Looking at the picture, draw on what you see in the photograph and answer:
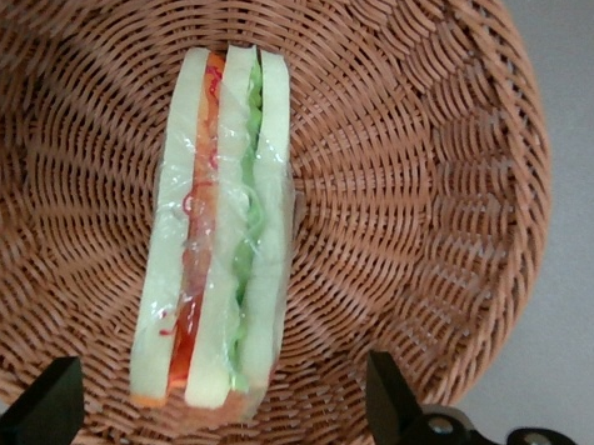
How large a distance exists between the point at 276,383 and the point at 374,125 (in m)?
0.15

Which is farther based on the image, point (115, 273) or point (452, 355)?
point (115, 273)

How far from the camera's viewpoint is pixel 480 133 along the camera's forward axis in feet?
0.73

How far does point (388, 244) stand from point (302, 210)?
50 millimetres

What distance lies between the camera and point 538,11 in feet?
0.80

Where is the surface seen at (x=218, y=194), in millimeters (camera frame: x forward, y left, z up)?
(190, 31, 11)

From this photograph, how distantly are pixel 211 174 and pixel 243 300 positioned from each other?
0.168ft

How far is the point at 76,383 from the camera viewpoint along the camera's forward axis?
14.3cm

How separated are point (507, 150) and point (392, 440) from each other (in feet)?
0.47

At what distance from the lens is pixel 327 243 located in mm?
266

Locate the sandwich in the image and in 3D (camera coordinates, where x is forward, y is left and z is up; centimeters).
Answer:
(214, 245), at (18.7, 3.2, -0.9)

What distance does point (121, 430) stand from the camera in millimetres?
245

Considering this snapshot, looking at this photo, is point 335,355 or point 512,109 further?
point 335,355

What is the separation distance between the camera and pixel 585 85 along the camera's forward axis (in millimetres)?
252

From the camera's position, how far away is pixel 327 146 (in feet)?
0.84

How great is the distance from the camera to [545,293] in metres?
0.28

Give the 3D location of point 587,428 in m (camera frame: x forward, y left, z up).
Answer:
(0.306, -0.179, -0.127)

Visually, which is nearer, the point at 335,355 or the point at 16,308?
the point at 16,308
